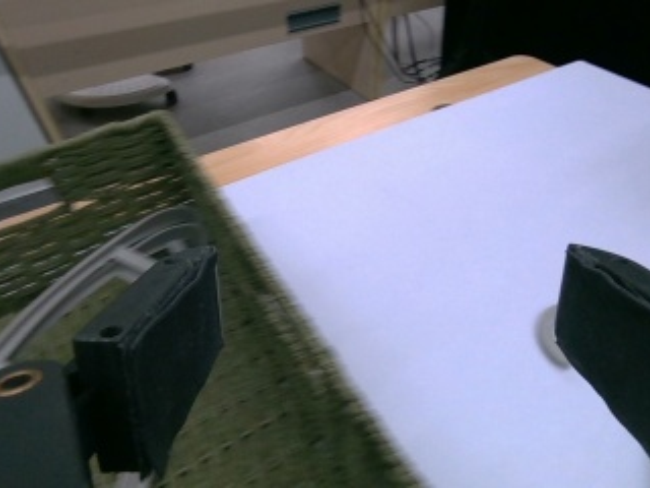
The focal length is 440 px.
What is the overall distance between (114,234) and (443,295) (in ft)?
0.848

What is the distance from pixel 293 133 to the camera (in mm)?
545

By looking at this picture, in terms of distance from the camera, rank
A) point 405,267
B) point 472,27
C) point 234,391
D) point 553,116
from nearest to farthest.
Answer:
point 234,391 < point 405,267 < point 553,116 < point 472,27

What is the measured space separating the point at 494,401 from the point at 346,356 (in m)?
0.101

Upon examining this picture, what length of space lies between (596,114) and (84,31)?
4.117 ft

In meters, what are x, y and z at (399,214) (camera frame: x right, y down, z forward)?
(0.070, -0.028, 0.411)

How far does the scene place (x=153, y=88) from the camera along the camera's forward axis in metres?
1.769

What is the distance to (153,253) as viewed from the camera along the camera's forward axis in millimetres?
347

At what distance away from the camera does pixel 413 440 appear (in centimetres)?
26.3

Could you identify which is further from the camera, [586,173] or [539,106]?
[539,106]

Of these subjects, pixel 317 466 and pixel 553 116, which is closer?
pixel 317 466

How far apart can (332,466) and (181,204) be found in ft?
0.729

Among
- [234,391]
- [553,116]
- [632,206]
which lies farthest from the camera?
[553,116]

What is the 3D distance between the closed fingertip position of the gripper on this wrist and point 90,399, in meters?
0.070

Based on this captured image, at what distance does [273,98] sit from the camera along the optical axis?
1871 millimetres

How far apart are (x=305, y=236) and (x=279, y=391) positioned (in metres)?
0.149

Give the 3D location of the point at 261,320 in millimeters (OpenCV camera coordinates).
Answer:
(-40, 48, 279)

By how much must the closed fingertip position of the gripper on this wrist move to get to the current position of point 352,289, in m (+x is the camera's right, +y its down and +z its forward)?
(0.007, 0.029, 0.235)

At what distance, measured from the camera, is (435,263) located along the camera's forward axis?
36.5 cm

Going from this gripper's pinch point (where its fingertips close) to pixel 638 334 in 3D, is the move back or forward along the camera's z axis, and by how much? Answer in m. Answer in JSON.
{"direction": "back", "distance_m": 0.040}

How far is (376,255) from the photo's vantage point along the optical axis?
1.225 ft

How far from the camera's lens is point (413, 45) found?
1845 millimetres

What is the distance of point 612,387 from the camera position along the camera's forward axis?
0.080m

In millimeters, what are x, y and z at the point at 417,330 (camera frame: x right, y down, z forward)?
(68, 63, 319)

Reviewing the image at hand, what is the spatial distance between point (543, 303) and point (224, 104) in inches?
68.10

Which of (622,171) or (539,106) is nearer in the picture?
(622,171)

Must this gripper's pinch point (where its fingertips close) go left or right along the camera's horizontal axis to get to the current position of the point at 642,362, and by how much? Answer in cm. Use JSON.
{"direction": "right", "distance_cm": 4.0}
